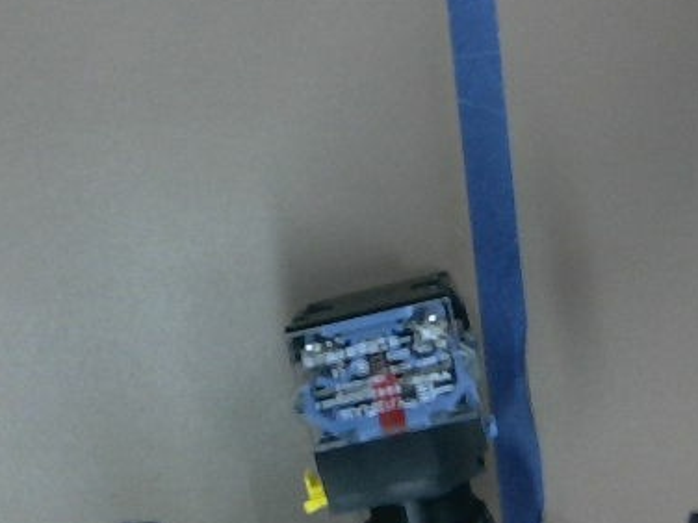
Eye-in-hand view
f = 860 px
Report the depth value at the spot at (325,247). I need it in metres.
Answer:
0.19 m
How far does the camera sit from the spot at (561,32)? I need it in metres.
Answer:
0.18 m
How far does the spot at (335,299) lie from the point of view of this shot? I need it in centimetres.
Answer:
19 cm
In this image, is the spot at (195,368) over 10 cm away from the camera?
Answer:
Yes
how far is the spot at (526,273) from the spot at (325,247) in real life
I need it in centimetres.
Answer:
4 cm
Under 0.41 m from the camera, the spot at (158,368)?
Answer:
Yes
